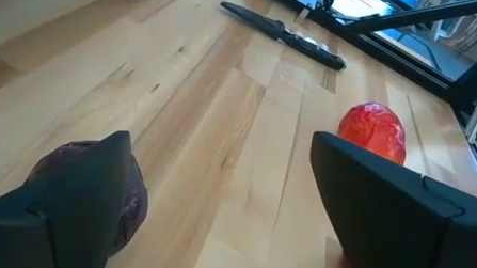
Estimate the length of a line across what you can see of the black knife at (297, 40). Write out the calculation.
Real span ~ 20.4 cm
Edge pixels: (221, 2), (345, 65)
Span in the image = sqrt((345 - 221)**2 + (65 - 2)**2) = 139 px
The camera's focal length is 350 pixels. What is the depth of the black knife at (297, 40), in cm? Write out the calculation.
Distance = focal length * real span / span in the image = 350 * 20.4 / 139 = 51.4 cm
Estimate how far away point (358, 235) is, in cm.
8.2
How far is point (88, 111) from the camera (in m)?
0.262
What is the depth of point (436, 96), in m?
0.613
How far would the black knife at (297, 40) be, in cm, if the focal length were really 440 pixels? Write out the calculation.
Distance = focal length * real span / span in the image = 440 * 20.4 / 139 = 64.6 cm
